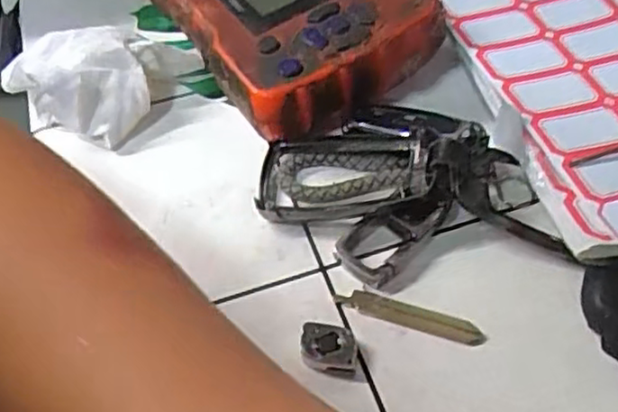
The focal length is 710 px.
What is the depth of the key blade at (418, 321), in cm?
25.6
